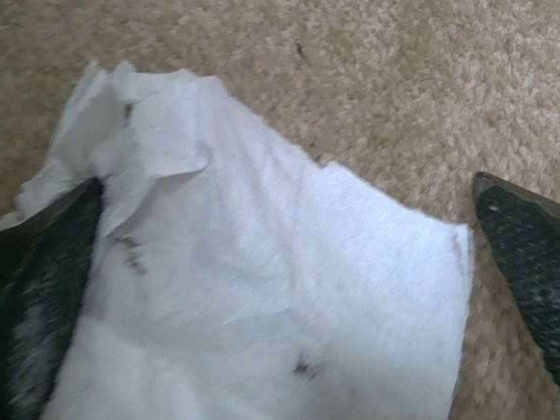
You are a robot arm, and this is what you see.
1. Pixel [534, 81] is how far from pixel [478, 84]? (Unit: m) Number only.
0.019
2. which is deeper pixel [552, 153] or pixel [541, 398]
pixel [552, 153]
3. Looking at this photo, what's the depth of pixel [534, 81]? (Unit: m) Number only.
0.153
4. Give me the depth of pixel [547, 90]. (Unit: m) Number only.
0.153
